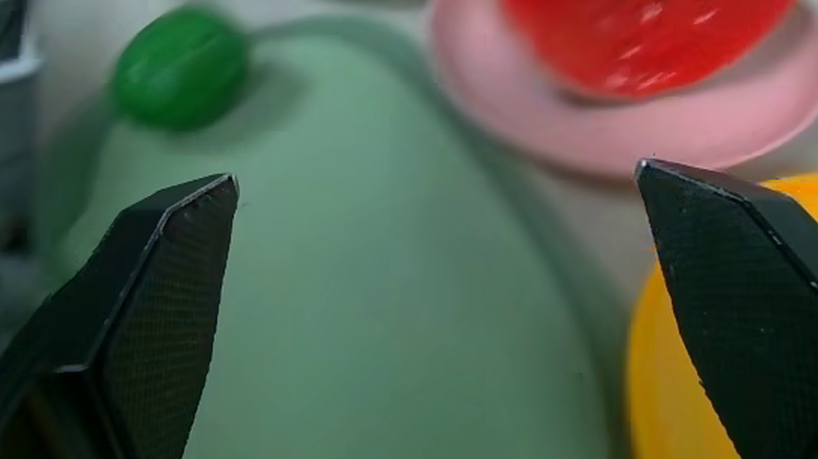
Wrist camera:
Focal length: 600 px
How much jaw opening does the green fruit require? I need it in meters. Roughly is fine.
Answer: 0.05
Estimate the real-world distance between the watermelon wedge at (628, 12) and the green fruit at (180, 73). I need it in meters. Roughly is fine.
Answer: 0.20
